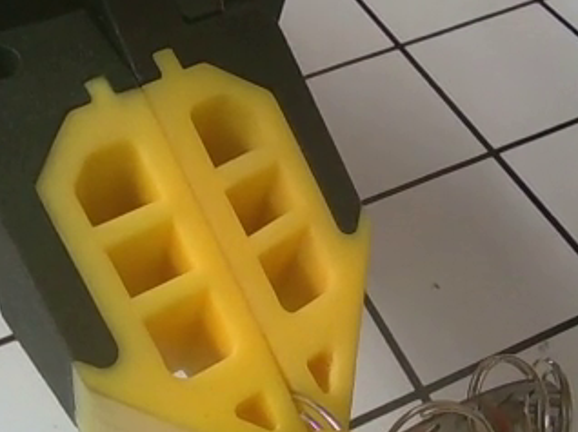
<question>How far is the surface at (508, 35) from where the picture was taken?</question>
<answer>The surface at (508, 35) has a depth from the camera of 42.9 cm.</answer>
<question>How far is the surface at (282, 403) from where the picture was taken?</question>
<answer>The surface at (282, 403) has a depth from the camera of 10.1 cm.</answer>
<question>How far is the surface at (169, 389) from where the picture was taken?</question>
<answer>The surface at (169, 389) has a depth from the camera of 9.7 cm.</answer>
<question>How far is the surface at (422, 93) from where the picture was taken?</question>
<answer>The surface at (422, 93) has a depth from the camera of 40.1 cm.</answer>
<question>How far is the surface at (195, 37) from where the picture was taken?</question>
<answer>The surface at (195, 37) has a depth from the camera of 11.1 cm.</answer>
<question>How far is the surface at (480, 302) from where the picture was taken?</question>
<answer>The surface at (480, 302) has a depth from the camera of 31.5 cm.</answer>
